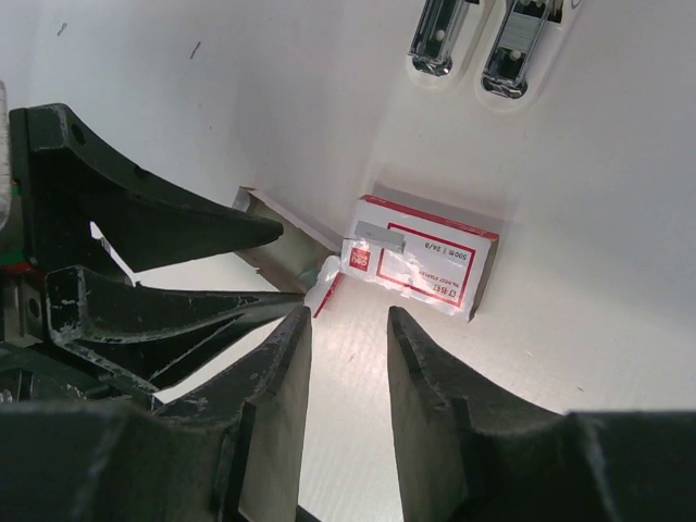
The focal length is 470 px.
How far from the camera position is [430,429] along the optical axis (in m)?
0.07

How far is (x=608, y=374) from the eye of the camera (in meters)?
0.19

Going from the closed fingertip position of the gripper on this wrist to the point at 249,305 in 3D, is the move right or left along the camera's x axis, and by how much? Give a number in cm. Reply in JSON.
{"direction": "left", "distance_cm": 4.3}

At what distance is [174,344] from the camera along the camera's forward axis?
20.3 cm

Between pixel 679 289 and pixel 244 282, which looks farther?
pixel 244 282

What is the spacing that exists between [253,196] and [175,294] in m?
0.10

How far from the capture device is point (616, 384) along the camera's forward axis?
0.608ft

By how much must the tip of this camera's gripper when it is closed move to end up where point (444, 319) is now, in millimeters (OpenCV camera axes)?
(45, 10, 71)

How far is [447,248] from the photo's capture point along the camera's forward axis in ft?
0.66

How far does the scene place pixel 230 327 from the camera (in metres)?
0.22

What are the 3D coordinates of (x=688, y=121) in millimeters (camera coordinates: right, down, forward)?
(124, -51, 167)

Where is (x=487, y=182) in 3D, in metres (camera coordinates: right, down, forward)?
(0.062, -0.035, 0.205)

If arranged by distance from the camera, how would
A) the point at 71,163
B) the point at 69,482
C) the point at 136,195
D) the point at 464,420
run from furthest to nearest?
the point at 136,195 > the point at 71,163 > the point at 464,420 > the point at 69,482

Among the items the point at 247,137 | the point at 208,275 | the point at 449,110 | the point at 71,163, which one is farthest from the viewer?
the point at 208,275

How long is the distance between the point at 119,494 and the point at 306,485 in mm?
264

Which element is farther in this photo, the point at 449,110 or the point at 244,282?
the point at 244,282

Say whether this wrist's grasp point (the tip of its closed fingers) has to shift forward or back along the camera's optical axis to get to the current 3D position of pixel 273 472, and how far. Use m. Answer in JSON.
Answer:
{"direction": "back", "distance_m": 0.079}

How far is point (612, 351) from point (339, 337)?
0.421 ft

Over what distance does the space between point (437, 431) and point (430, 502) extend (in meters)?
0.01

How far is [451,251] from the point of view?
0.661ft

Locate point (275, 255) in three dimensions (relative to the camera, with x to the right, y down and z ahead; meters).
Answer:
(-0.041, -0.003, 0.265)

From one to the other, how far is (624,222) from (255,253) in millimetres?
187

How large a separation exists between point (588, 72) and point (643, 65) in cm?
1.8

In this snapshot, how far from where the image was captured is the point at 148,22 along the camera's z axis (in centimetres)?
30.6

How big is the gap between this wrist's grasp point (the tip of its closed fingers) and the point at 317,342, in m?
0.11

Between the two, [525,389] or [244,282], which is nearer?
[525,389]

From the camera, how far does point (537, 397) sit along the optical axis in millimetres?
201
